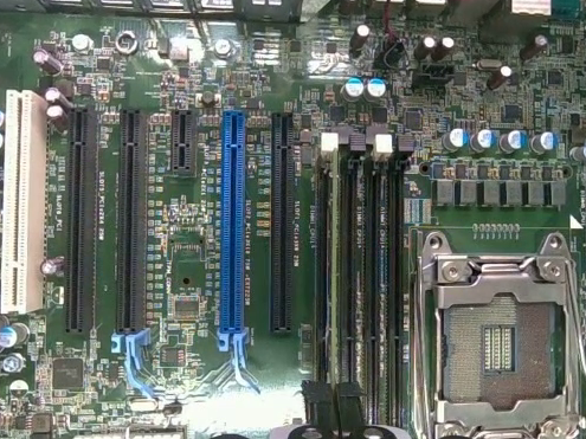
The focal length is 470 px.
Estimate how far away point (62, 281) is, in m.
0.193
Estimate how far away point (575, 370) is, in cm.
20.9
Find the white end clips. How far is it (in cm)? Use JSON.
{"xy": [328, 143], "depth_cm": 18.6}
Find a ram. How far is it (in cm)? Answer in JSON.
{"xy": [336, 291], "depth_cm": 20.1}
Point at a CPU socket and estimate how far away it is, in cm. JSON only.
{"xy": [501, 343], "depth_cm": 20.7}
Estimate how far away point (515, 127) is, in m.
0.214
